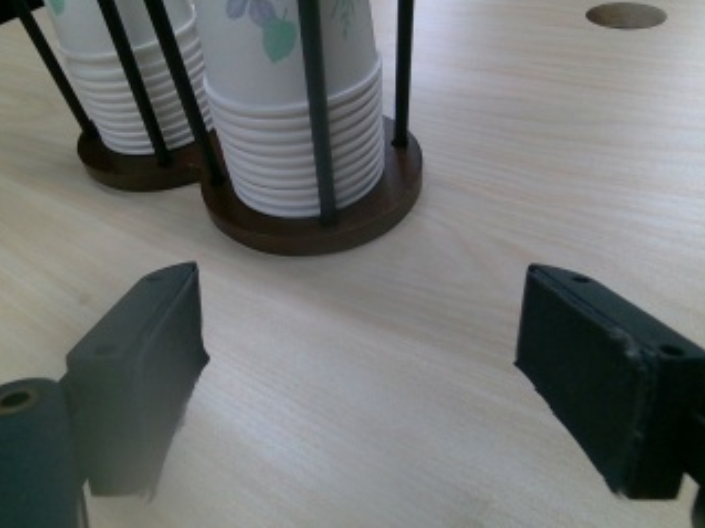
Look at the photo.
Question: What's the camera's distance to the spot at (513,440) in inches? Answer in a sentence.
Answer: In camera coordinates, the spot at (513,440) has a depth of 5.8 inches.

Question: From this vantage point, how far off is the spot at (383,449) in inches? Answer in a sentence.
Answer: The spot at (383,449) lies at roughly 5.8 inches from the camera.

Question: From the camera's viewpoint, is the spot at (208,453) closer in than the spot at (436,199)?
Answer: Yes

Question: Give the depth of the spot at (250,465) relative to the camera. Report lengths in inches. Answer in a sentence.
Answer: The camera depth at the spot at (250,465) is 5.7 inches.

